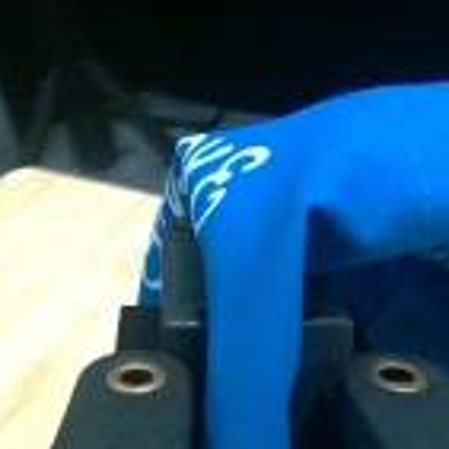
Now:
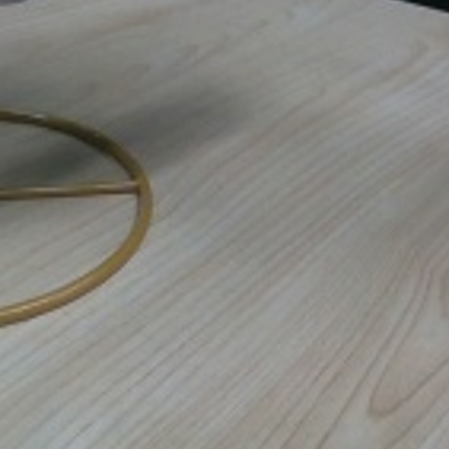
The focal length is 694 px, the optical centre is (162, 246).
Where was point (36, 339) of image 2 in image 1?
out of view
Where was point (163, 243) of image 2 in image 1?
out of view
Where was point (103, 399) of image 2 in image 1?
out of view
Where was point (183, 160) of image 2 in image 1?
out of view
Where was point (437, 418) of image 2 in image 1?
out of view
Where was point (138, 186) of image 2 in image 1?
out of view
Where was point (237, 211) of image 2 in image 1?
out of view
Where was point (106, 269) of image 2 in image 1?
out of view
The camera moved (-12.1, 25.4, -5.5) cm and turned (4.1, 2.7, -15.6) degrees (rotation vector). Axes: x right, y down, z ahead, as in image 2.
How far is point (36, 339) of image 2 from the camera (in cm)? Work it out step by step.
Match in image 1: out of view, so can't triangulate
Depth by eye ≈ 21.5 cm
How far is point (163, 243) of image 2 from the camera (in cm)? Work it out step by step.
Match in image 1: out of view, so can't triangulate
Depth by eye ≈ 26.2 cm
